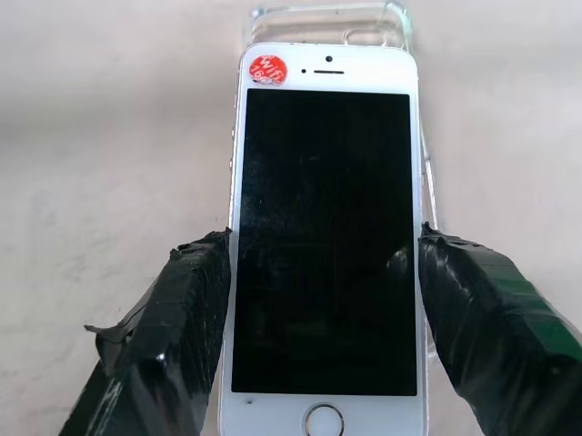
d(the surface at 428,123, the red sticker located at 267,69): 0.056 m
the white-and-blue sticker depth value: no white-and-blue sticker in view
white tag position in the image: not visible
